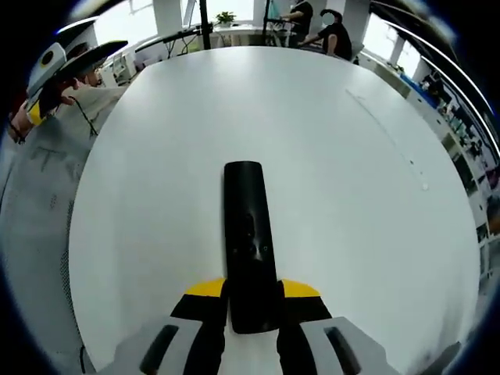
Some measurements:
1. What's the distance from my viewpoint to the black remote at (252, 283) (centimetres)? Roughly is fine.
Seen from the camera, the black remote at (252, 283) lies at a depth of 10 centimetres.
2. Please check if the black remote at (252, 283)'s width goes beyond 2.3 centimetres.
Yes.
